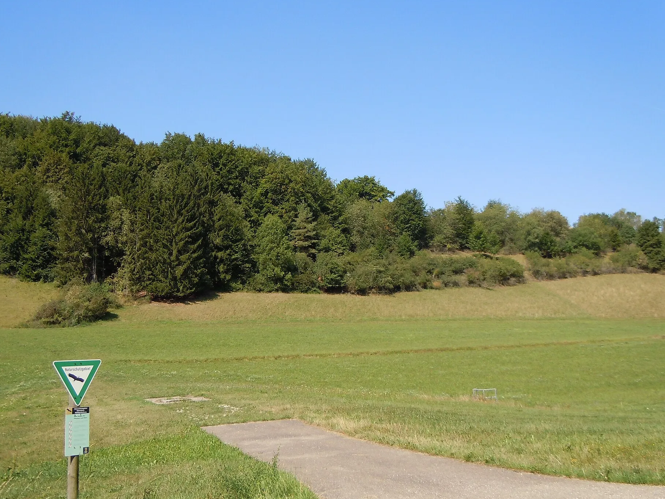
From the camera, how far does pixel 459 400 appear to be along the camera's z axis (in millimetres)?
27415

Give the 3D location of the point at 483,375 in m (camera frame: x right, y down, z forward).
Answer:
(10.44, 8.70, 37.20)

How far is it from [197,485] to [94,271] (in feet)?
218

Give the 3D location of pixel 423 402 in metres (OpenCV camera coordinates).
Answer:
(4.25, 7.18, 25.25)

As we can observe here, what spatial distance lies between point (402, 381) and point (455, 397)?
6.39m

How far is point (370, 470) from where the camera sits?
1021cm

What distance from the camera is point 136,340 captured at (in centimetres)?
4896

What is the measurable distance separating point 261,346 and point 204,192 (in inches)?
1430

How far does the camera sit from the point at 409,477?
31.6 feet

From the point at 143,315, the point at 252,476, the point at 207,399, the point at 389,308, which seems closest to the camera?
the point at 252,476

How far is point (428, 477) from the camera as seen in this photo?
376 inches

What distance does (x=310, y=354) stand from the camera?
44.8 m

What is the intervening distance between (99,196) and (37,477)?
63644mm

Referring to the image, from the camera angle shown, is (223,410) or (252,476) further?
(223,410)

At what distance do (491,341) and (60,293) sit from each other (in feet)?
163

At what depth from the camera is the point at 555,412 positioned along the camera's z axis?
23591mm

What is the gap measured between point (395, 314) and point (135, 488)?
211 feet

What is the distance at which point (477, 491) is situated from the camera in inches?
338

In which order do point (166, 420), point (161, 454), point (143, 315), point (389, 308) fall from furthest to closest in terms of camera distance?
point (389, 308), point (143, 315), point (166, 420), point (161, 454)

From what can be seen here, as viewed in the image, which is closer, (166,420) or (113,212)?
(166,420)

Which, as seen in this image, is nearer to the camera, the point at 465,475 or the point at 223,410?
the point at 465,475

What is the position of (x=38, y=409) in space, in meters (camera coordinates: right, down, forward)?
(-11.63, 6.32, 21.19)

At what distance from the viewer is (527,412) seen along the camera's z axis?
2316 cm
